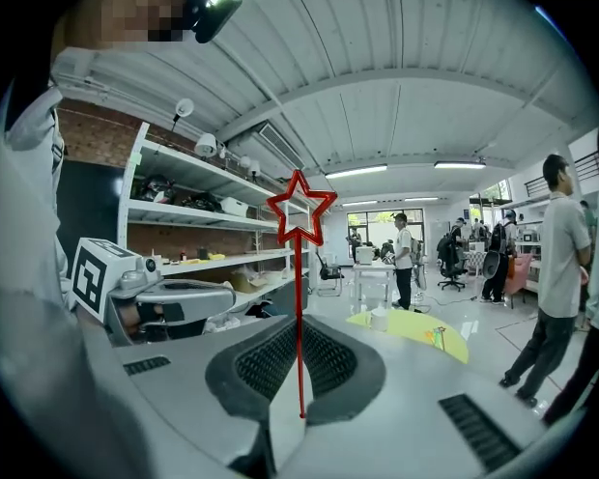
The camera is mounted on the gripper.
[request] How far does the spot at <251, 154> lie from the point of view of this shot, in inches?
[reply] Roughly 85.3in.
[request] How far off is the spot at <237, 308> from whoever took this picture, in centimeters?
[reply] 214.9cm.
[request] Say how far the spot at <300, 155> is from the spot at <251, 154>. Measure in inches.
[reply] It comes to 44.9in.
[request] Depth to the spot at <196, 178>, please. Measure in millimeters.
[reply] 1318mm from the camera.
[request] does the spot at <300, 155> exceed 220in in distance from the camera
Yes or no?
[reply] No
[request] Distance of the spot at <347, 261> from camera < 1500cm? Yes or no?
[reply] Yes
